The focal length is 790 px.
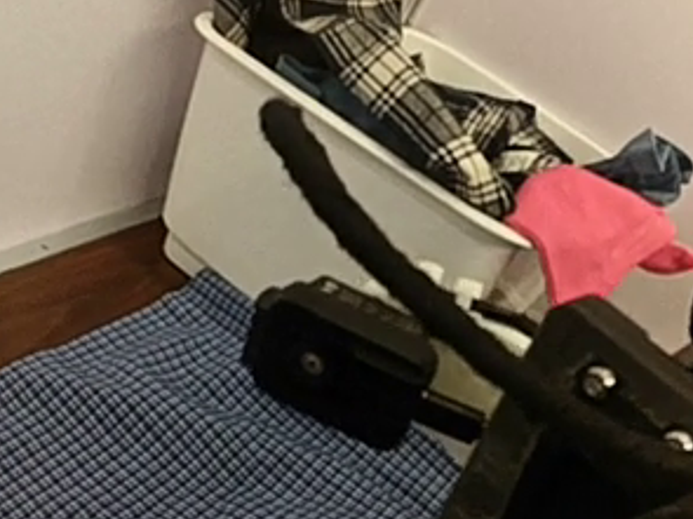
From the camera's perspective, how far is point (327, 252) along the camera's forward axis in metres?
0.483

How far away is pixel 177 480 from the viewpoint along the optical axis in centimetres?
41.6

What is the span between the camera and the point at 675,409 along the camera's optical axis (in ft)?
0.518

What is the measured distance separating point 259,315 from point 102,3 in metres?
0.333

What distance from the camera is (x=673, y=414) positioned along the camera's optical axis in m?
0.157

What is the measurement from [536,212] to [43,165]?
1.061ft

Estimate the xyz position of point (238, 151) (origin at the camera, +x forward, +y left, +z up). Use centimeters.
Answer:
(50.3, 7.0, 6.9)

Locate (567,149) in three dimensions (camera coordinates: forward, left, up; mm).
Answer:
(698, -197, 104)

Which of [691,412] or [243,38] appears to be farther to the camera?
[243,38]

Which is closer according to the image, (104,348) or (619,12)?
(104,348)

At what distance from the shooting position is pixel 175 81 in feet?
1.881

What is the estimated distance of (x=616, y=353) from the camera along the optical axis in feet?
0.547

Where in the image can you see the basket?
[254, 165]

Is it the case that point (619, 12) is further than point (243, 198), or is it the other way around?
point (619, 12)

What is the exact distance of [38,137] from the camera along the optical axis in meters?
0.494

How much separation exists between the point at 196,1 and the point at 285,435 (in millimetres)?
304

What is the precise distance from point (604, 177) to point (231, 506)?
1.000ft

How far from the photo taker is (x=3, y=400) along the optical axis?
0.412 m
